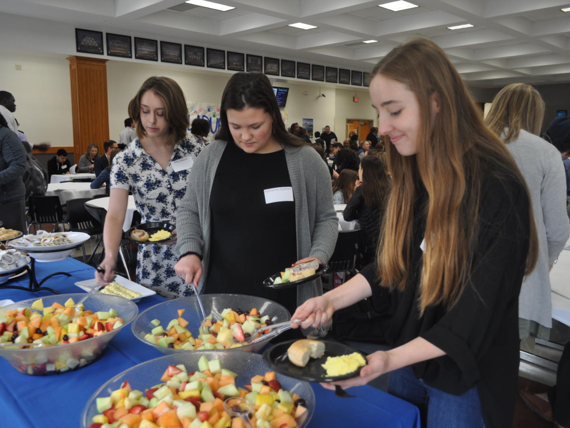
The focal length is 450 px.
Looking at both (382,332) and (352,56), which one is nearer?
(382,332)

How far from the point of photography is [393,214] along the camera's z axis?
3.43ft

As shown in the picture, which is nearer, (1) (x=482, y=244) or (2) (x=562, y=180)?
(1) (x=482, y=244)

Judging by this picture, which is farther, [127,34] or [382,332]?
[127,34]

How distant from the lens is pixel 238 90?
1.43m

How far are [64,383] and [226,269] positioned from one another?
2.15ft

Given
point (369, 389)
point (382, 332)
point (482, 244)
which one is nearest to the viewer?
point (482, 244)

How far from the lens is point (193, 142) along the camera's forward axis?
2046mm

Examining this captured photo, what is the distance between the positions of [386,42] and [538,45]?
10.7 ft

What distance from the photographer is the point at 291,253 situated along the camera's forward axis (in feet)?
5.22

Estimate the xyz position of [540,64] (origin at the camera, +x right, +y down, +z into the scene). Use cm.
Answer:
(654, -383, 1142)

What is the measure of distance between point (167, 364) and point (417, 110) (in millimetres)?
731

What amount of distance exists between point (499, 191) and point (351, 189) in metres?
3.70

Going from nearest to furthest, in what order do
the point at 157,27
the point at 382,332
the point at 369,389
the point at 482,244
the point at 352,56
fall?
1. the point at 482,244
2. the point at 369,389
3. the point at 382,332
4. the point at 157,27
5. the point at 352,56

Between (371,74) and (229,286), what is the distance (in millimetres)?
926

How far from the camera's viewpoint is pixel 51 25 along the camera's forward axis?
7302 millimetres

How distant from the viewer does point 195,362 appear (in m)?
0.97

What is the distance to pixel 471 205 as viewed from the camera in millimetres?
817

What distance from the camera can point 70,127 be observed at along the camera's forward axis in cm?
952

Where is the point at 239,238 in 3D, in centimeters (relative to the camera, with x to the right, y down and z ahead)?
(-16, 9, 156)

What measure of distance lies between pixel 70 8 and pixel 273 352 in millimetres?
7141

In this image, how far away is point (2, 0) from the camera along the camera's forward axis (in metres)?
6.15

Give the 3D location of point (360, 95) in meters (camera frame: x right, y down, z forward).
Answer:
(2.67, -4.14, 15.73)
